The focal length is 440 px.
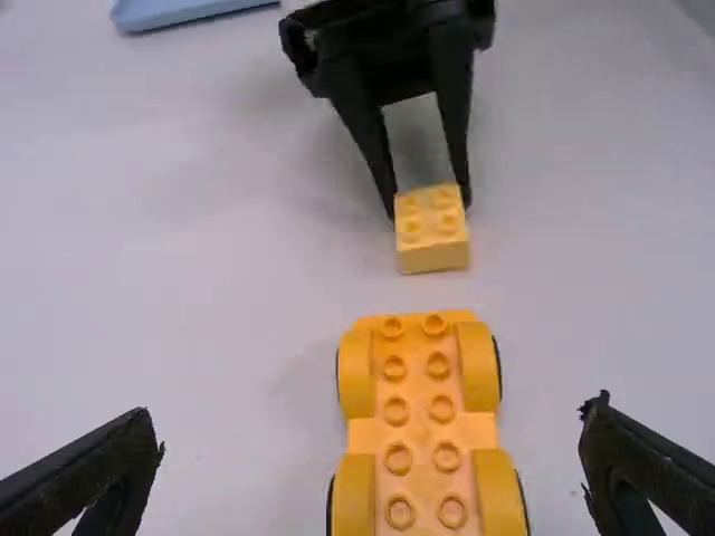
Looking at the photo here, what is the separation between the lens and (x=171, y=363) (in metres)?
0.203

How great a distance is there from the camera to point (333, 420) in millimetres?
177

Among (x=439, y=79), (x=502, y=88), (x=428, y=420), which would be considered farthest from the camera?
(x=502, y=88)

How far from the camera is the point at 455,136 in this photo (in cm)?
20.4

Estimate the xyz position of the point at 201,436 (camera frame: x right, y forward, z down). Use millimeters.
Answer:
(-69, 181, 68)

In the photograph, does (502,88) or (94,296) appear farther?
(502,88)

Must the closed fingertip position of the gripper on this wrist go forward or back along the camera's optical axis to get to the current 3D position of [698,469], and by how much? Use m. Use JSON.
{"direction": "back", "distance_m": 0.030}

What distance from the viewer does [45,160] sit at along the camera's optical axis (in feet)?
1.057

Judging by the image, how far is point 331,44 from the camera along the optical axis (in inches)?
7.78

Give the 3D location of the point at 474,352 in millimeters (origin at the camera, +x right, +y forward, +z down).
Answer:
(37, 151, 28)

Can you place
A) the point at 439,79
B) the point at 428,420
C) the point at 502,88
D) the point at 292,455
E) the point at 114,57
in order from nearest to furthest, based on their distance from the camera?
the point at 428,420 < the point at 292,455 < the point at 439,79 < the point at 502,88 < the point at 114,57

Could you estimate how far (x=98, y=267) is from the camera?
0.811ft

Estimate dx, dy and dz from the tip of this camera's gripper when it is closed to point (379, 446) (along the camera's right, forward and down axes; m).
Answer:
(0.004, 0.051, 0.024)

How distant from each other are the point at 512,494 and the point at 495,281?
0.101 metres

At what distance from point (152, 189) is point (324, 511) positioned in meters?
0.226

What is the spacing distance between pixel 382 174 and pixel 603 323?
0.120 meters

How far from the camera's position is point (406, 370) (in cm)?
15.8

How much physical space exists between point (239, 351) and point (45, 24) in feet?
1.702

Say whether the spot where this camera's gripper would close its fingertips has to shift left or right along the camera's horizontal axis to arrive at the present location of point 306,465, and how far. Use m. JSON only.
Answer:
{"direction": "left", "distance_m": 0.024}

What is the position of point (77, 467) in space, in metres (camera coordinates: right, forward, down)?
(-0.047, 0.070, 0.031)

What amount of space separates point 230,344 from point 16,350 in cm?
11.7

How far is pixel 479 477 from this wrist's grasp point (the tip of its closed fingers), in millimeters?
55

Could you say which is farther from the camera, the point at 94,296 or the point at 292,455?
the point at 94,296

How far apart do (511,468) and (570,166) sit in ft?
0.577

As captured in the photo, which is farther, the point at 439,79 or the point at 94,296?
the point at 94,296

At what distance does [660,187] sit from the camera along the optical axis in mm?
224

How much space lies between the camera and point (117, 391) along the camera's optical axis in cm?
19.9
